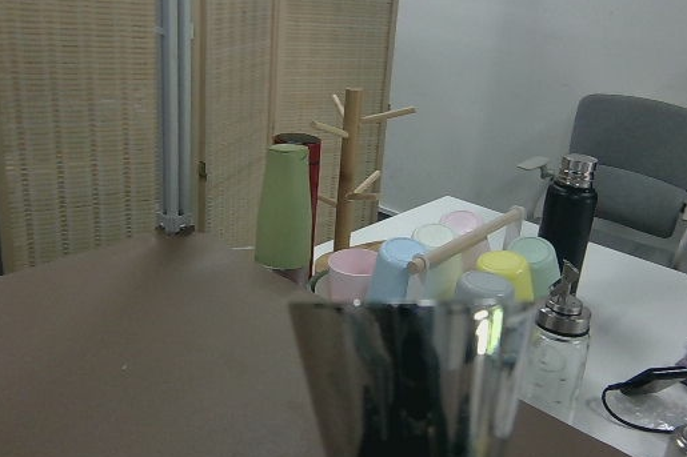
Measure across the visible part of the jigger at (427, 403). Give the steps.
Actual size ≈ 7.0 cm
Endpoints: (312, 403), (516, 403)
Size in the image = 516 − 312 = 204 px
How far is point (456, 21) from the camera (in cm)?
257.4
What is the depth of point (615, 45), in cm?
222.1
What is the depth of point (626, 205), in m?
2.09
